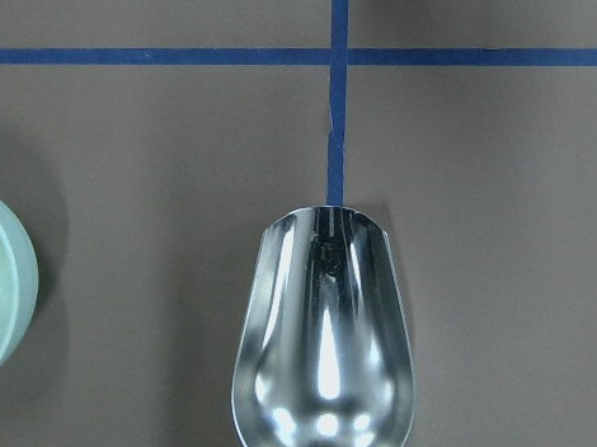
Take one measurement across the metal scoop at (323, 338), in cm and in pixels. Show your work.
Physical size ≈ 9.3 cm
Edges: (241, 338), (408, 338)
Size in pixels = 408 − 241 = 167 px
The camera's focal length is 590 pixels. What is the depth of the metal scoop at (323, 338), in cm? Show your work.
Depth = focal length × physical size ÷ size in pixels = 590 × 9.3 ÷ 167 = 32.9 cm
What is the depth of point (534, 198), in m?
0.343
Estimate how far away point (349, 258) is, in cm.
33.5
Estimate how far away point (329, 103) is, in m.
0.354
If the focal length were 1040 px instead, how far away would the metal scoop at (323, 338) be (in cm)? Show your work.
Depth = focal length × physical size ÷ size in pixels = 1040 × 9.3 ÷ 167 = 57.9 cm
